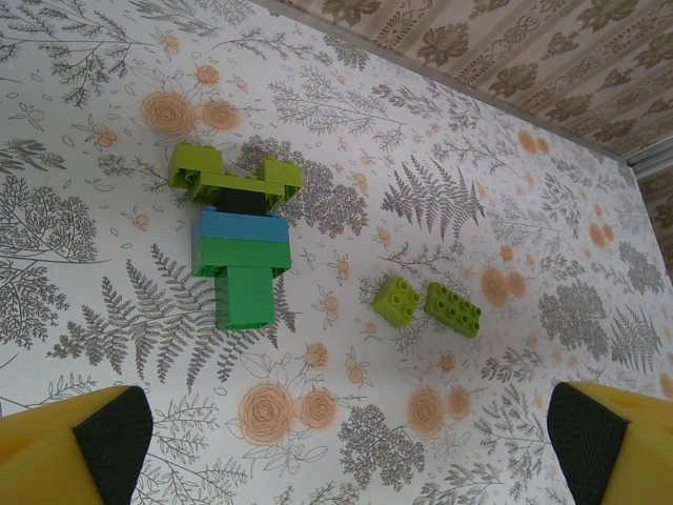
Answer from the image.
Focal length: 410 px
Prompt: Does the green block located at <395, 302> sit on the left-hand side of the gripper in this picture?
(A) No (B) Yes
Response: A

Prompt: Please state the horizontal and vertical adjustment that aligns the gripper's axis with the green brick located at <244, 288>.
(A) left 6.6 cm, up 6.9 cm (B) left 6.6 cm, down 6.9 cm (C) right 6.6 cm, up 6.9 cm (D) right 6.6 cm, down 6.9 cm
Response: B

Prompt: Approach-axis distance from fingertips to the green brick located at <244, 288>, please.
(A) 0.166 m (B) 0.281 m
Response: A

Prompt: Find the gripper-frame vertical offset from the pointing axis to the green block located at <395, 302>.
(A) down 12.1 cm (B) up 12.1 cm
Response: A

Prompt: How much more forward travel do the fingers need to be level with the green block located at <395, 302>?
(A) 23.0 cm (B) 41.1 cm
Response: A

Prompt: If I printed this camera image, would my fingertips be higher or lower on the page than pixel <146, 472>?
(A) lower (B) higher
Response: B

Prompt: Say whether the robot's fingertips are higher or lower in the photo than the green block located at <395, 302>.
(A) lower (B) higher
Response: A

